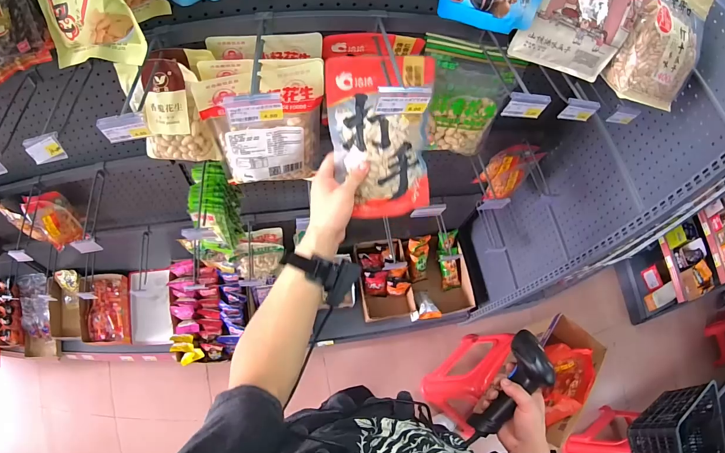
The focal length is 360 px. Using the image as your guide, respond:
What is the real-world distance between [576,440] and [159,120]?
2067mm

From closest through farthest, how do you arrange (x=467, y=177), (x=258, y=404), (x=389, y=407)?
1. (x=258, y=404)
2. (x=389, y=407)
3. (x=467, y=177)

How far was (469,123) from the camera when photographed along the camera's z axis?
2.032 feet

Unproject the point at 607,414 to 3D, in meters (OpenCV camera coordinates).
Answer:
(1.264, 1.014, 1.390)

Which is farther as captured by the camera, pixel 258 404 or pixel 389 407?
pixel 389 407

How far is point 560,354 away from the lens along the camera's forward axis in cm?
86.6

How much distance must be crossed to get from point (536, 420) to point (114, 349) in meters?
1.368

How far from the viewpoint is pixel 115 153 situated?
631mm

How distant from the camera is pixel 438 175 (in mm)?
972

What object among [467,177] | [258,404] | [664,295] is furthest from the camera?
[664,295]

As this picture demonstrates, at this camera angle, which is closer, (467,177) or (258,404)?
(258,404)

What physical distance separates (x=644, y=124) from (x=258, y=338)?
2.779ft

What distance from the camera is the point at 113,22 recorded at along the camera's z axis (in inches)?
10.81

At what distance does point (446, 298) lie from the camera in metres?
1.472

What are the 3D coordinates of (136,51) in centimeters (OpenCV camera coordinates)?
(-26.5, -19.6, 32.0)

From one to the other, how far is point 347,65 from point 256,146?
0.579ft

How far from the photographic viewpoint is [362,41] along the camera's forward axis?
50.3cm

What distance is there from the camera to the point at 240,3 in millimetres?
429

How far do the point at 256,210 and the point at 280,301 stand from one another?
56.3 centimetres

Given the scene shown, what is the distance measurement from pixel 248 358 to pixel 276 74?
35.6 cm

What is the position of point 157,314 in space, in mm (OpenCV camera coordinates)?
(-778, 336, 1180)

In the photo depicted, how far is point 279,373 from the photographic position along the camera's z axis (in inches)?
16.55
